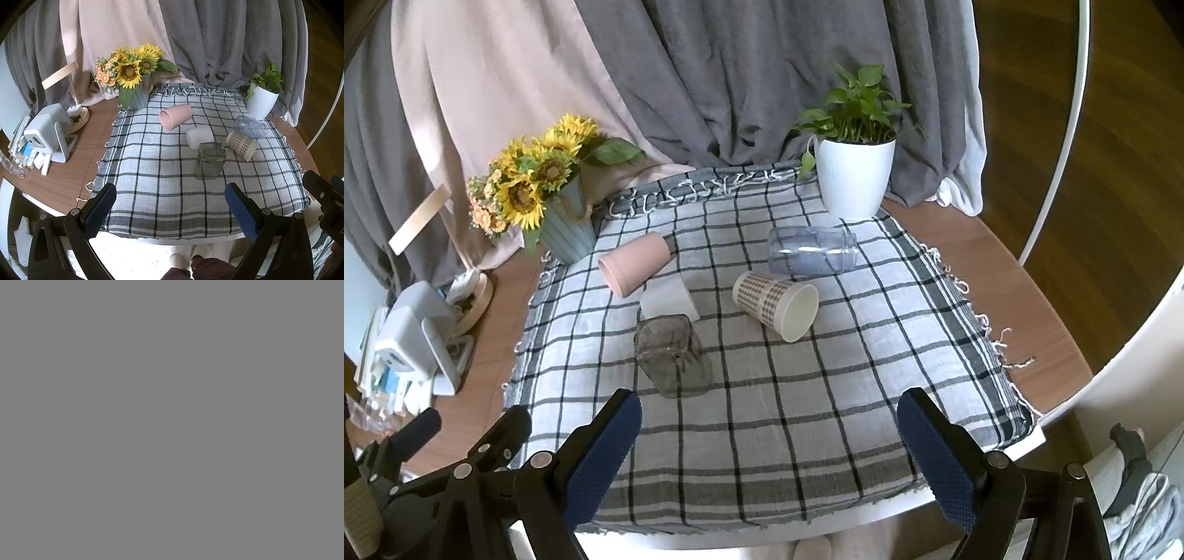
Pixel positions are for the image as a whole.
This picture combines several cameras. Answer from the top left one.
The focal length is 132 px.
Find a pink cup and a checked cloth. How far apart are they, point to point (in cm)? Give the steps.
Pink cup: pixel (175, 116), depth ≈ 41.6 cm
Checked cloth: pixel (163, 193), depth ≈ 31.5 cm
Difference in the image plane ≈ 21.5 cm
Depth difference = 41.6 - 31.5 = 10.1 cm
Total distance = √(difference in the image plane² + depth difference²) = √(21.5² + 10.1²) = 23.8 cm
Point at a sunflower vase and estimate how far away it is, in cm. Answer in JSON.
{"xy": [137, 95], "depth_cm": 48.6}
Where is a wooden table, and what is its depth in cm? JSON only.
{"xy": [64, 178], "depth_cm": 33.6}
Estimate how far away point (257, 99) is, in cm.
44.1
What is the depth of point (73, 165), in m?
0.374
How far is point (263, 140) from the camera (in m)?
0.417
